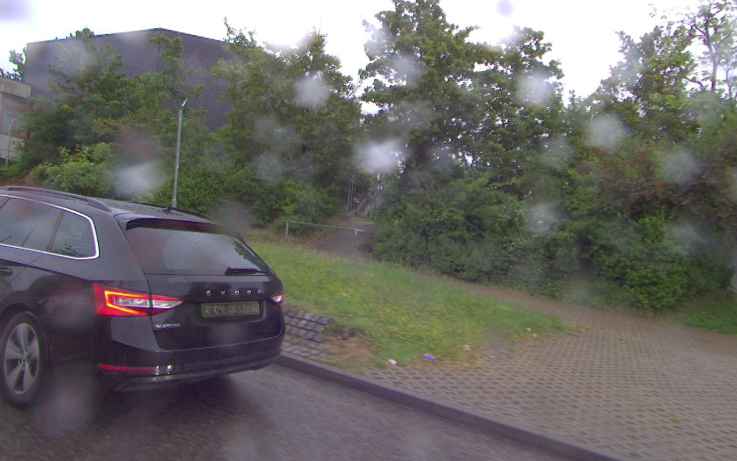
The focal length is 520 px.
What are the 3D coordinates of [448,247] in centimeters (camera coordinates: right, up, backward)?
(256, -51, -1640)

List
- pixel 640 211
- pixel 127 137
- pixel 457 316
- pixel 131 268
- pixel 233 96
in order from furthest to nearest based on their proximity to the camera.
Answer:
pixel 233 96
pixel 127 137
pixel 640 211
pixel 457 316
pixel 131 268

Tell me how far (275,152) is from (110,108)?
25.3 feet

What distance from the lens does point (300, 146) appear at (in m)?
22.3

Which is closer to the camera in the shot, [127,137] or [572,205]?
[572,205]

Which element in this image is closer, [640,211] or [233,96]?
[640,211]

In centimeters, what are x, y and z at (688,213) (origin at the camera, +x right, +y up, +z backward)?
(897, 45, -1398)

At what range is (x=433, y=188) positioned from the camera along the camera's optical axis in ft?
57.5

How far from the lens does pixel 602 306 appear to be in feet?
46.5

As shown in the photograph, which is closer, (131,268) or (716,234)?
(131,268)

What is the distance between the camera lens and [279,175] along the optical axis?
23.0 metres

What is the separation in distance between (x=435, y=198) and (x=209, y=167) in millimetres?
9962

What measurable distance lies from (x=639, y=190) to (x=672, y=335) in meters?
4.36

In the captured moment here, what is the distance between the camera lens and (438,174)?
64.9 feet

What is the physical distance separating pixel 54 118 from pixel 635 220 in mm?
23437

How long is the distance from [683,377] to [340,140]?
19.5 metres

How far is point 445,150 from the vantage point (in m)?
19.9

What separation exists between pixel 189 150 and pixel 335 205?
21.6ft

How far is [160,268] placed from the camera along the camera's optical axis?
132 inches

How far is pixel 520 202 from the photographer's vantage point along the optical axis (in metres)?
16.9

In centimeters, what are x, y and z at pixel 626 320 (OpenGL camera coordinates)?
(650, -218, -1265)

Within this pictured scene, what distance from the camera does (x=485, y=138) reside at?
19511mm

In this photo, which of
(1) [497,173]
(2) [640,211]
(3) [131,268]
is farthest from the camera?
(1) [497,173]
